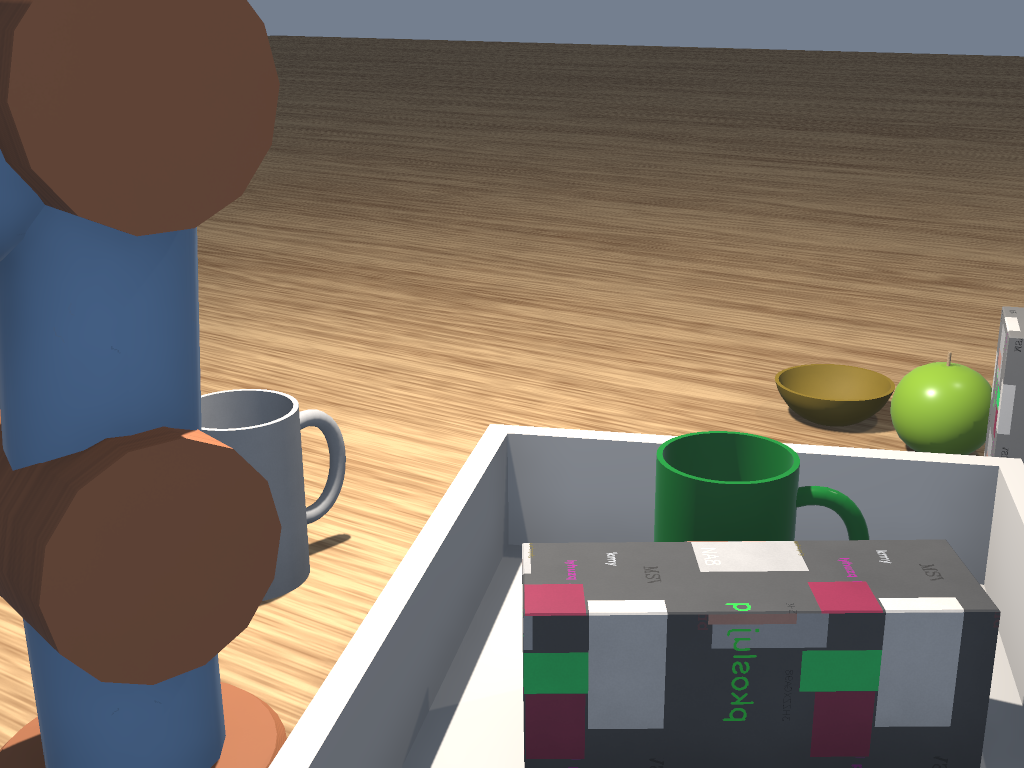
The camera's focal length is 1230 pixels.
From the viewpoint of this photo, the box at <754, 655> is 20 inches away.
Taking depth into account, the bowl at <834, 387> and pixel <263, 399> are 19 inches apart.
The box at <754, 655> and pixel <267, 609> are 11 inches apart.
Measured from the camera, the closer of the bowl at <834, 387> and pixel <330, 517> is pixel <330, 517>.
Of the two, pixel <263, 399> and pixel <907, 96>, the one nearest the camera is pixel <263, 399>.
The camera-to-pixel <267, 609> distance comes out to 27 inches.
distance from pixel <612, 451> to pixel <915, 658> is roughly 9 inches
